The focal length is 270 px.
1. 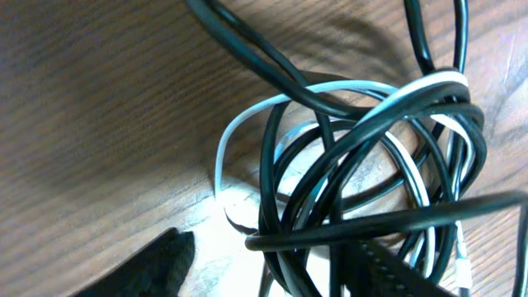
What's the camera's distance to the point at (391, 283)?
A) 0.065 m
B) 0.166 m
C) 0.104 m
A

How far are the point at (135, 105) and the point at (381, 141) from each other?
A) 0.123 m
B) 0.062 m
A

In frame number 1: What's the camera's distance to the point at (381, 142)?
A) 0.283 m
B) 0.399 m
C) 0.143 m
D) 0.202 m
C

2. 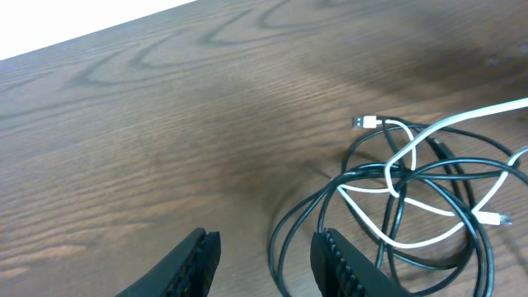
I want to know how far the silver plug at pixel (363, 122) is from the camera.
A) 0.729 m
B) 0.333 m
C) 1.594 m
B

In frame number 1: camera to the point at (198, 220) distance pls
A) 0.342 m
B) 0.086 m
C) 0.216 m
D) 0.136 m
D

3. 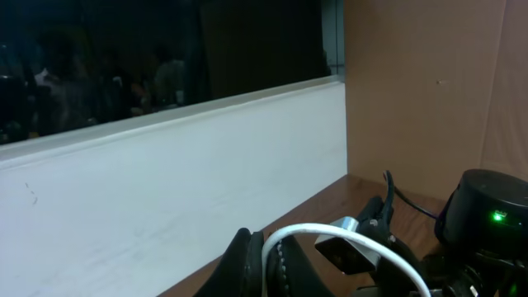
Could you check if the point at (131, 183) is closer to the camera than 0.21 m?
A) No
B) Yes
A

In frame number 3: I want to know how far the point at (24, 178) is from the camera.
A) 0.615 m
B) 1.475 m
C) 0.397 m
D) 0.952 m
C

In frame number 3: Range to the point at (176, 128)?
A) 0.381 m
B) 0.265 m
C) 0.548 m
C

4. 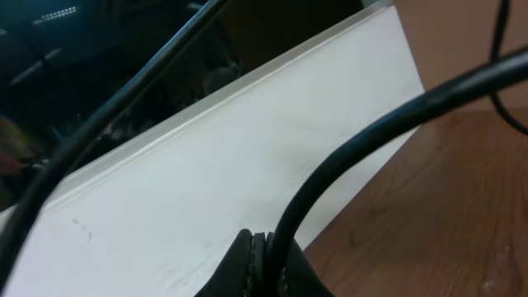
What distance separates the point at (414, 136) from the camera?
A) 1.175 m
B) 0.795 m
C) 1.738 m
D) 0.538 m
B

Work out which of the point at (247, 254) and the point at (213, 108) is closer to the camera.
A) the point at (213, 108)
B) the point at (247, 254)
B

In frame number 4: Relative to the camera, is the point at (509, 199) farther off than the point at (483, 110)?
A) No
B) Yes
A

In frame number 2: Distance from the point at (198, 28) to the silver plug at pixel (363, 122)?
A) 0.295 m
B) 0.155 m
A

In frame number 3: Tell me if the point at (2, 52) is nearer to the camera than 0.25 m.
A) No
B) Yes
A

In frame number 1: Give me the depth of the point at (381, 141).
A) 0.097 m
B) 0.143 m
B

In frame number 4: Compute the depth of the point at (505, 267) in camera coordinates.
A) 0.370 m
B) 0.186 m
A

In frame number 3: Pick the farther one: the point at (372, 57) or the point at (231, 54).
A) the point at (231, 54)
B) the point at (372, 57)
B

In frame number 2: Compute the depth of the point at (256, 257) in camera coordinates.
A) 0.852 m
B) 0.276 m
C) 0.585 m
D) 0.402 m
B

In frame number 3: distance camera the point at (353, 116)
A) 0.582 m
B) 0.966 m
B

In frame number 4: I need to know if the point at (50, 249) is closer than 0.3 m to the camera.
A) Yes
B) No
B

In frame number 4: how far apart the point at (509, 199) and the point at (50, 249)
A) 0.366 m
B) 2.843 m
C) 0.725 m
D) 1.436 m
C

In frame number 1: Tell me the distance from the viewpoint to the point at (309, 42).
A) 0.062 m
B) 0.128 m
B

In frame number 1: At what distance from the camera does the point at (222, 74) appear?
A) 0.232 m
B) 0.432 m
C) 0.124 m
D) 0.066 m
C

